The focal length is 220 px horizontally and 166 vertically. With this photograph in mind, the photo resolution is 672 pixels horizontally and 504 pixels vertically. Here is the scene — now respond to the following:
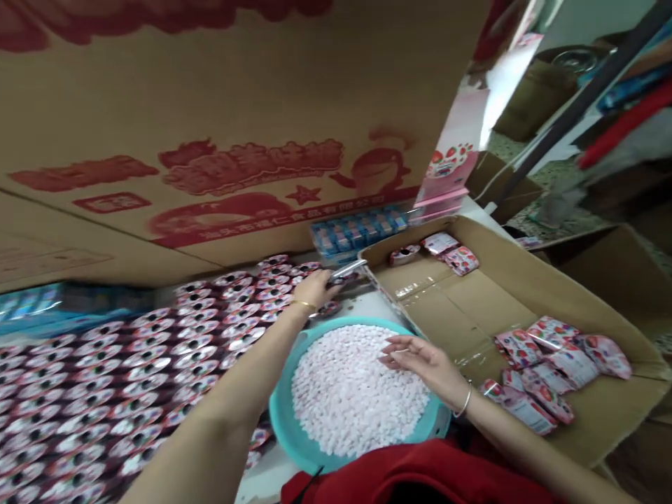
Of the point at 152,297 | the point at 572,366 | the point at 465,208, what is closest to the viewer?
the point at 572,366

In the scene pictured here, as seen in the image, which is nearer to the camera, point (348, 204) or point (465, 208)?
point (348, 204)

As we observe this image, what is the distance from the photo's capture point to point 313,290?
0.45 metres

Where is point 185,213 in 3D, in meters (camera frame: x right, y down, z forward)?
(-0.248, -0.085, 0.412)

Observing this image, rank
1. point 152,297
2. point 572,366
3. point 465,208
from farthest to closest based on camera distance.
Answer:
point 152,297, point 465,208, point 572,366

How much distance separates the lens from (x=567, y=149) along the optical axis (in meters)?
0.43

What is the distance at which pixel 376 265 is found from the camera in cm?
61.1

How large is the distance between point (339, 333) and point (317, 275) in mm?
174

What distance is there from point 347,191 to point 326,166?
3.12 inches

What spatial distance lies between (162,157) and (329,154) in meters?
0.20

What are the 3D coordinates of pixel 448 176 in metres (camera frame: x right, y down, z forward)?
(0.293, -0.259, 0.528)

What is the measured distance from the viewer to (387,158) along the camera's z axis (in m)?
0.35

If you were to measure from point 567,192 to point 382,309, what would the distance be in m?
1.33

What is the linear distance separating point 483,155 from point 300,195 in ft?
3.88

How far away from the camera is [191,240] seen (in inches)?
19.77

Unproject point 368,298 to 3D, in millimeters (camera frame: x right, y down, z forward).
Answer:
(90, 165, 580)

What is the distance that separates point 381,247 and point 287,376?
41.3 centimetres

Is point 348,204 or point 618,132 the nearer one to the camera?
point 348,204

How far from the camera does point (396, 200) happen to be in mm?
493

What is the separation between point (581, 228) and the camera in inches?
46.99

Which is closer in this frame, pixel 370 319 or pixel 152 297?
pixel 370 319

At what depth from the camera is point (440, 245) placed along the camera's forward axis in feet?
1.80

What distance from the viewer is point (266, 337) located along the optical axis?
1.169 feet
